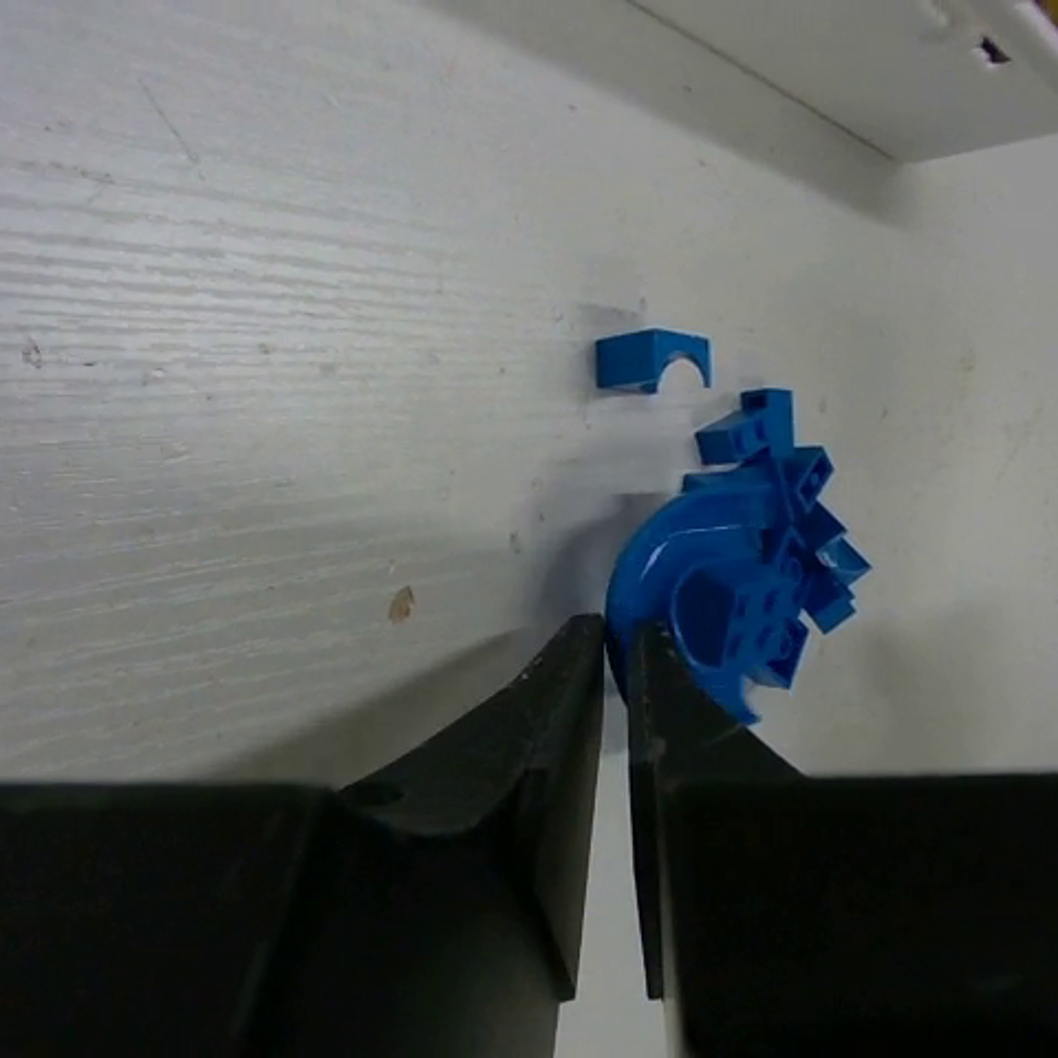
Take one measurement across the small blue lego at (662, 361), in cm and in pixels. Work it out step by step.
Physical span ≈ 2.2 cm
Endpoints: (596, 361), (710, 361)
Span in the image = 710 - 596 = 114 px
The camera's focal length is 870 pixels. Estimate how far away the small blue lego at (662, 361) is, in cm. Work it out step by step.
Depth = focal length × physical span / span in the image = 870 × 2.2 / 114 = 16.8 cm
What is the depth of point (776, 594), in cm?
17.5
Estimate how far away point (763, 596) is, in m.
0.169
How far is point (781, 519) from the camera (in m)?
0.185
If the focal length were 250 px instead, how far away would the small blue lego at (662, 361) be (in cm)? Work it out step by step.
Depth = focal length × physical span / span in the image = 250 × 2.2 / 114 = 4.8 cm
